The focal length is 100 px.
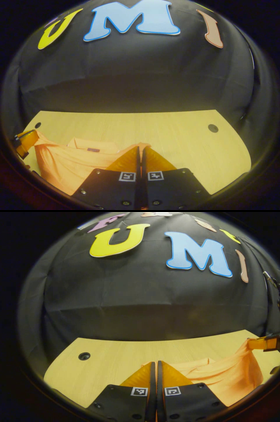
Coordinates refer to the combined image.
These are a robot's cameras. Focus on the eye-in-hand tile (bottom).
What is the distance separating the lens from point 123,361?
0.27 metres

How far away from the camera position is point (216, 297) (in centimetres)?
30.3

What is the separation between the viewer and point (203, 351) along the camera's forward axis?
271mm

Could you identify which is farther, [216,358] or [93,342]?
[93,342]

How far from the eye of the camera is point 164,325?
37.3cm

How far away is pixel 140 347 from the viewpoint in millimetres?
350

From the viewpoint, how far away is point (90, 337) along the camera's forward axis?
443mm

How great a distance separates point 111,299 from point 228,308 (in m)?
0.57

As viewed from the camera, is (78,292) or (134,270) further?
(78,292)

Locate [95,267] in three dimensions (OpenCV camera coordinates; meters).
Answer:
(-0.215, -0.250, 0.333)

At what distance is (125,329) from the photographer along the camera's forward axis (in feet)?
1.31

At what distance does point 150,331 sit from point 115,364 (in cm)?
21.0

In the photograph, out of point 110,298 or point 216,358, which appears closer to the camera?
point 216,358

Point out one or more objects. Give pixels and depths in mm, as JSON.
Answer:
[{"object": "wooden tabletop", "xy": [109, 358], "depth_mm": 292}]

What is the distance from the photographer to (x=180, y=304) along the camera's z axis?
0.34 metres

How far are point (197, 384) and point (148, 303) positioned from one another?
0.33m

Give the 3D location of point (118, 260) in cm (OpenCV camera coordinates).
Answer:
(-9.7, -25.6, 30.7)

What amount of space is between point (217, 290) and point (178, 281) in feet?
0.66
